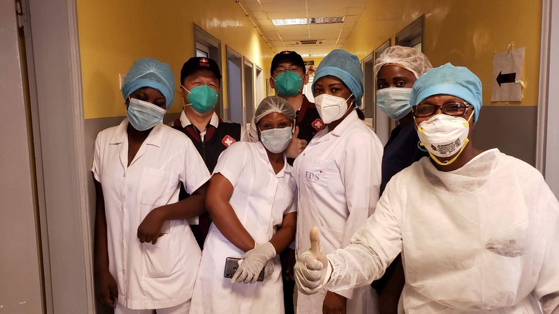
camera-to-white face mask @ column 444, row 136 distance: 1.21 m
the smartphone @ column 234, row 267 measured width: 0.07 m
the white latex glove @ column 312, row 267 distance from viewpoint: 1.17 m
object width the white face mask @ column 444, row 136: 0.13 m
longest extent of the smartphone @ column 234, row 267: 0.14 m
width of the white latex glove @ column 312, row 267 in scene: 0.09 m
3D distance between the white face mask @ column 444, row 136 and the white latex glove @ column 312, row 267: 0.48 m
